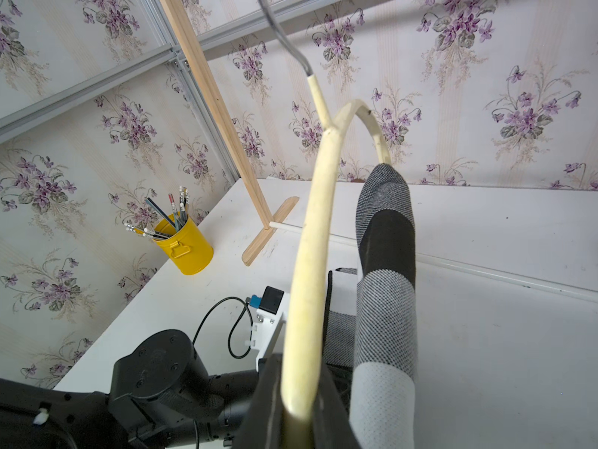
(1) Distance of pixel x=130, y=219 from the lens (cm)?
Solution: Approximately 63.8 centimeters
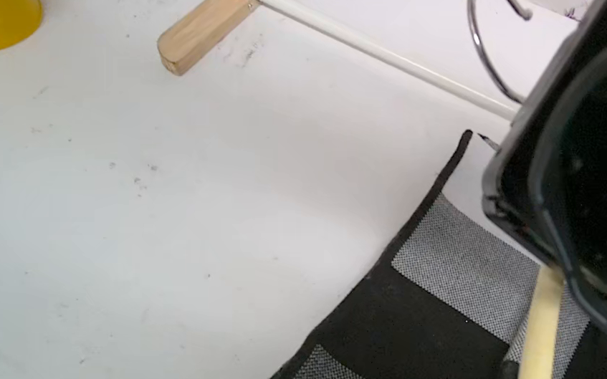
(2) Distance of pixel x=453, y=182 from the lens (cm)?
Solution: Approximately 38.9 centimeters
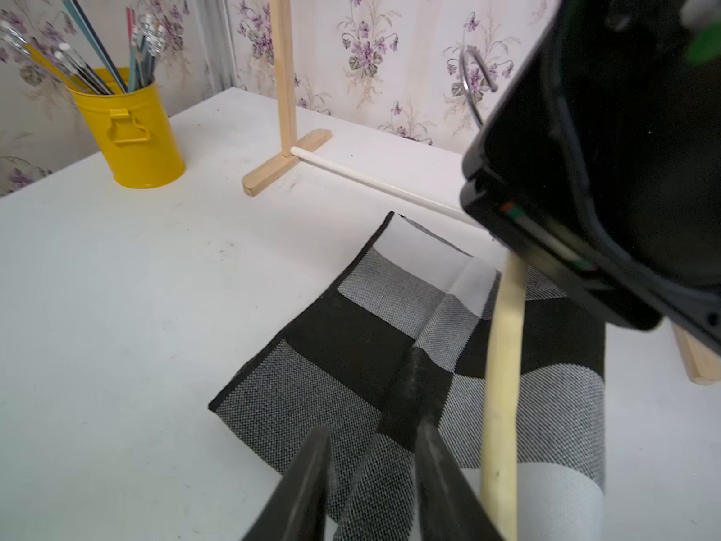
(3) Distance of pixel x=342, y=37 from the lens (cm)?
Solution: Approximately 58.8 centimeters
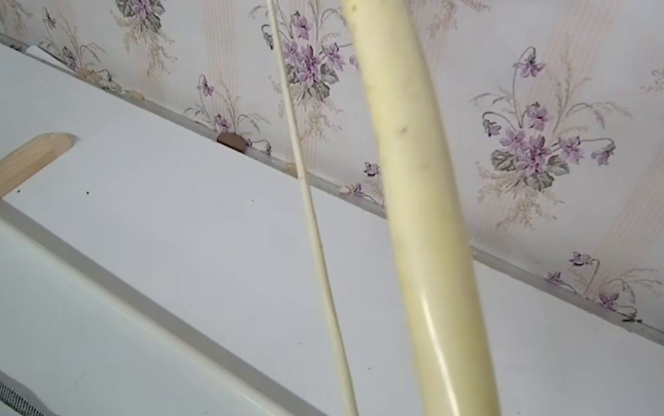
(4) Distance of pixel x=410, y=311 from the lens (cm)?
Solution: Approximately 6.5 centimeters
